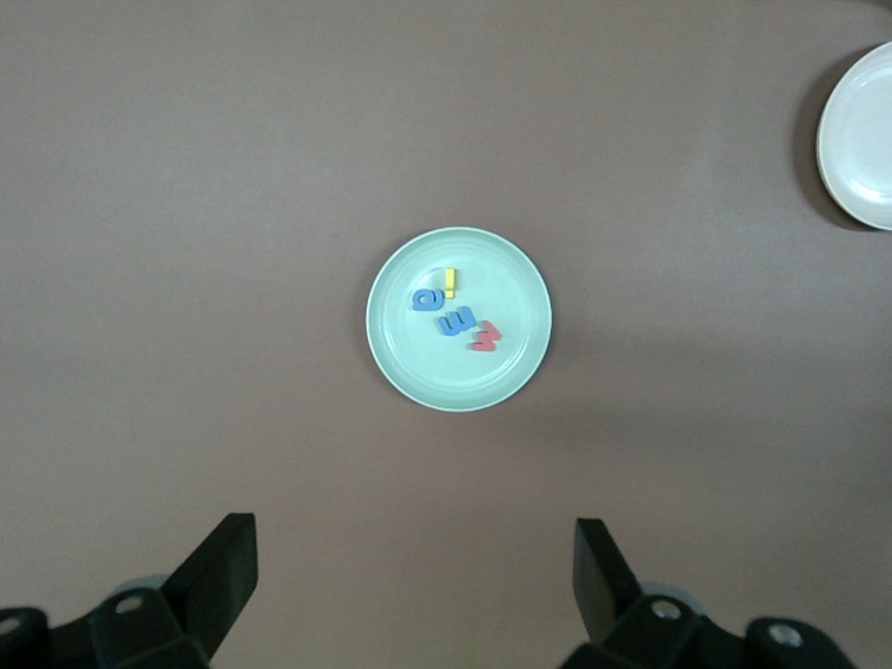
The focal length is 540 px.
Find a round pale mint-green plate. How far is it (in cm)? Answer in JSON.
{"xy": [435, 368], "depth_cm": 60.8}
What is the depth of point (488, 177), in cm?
58.7
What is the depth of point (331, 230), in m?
0.59
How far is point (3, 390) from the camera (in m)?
0.60
